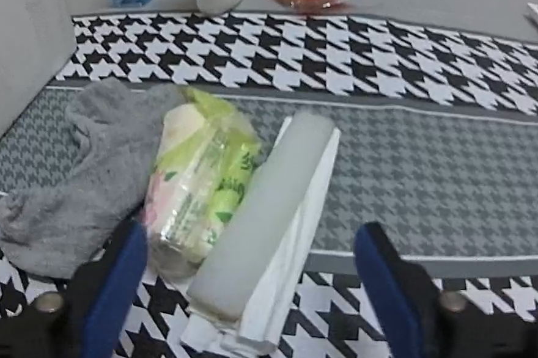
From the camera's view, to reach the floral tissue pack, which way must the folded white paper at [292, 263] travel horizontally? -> Left.
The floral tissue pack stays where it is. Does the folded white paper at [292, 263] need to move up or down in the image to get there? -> Up.
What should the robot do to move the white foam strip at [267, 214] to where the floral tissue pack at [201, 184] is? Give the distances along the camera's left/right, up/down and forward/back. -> Left 2.7 cm, up 1.2 cm, forward 0.5 cm.
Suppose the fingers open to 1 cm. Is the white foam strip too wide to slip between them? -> Yes.
